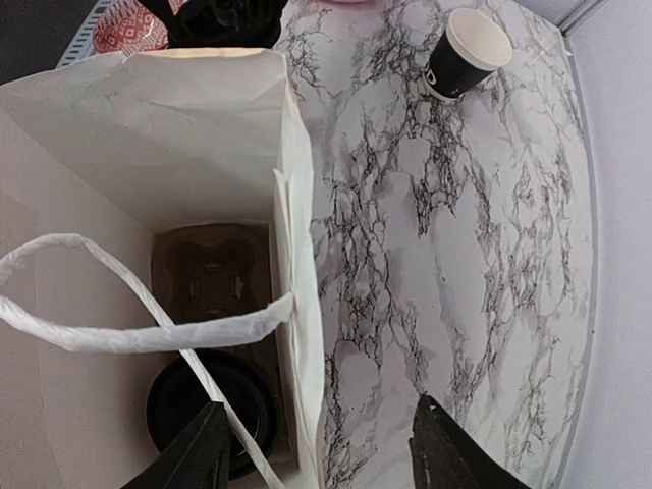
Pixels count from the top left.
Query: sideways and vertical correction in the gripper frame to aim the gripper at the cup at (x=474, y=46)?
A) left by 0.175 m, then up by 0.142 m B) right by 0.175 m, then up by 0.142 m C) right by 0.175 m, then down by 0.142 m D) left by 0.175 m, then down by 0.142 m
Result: B) right by 0.175 m, then up by 0.142 m
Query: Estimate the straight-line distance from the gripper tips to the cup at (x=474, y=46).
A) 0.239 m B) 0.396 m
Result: B) 0.396 m
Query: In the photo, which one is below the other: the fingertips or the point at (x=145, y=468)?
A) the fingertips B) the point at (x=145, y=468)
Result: B) the point at (x=145, y=468)
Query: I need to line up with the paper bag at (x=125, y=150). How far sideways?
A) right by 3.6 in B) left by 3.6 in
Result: B) left by 3.6 in
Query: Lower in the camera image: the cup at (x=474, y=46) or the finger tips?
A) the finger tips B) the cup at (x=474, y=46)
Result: A) the finger tips
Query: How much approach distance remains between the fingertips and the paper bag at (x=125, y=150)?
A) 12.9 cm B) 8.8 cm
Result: B) 8.8 cm
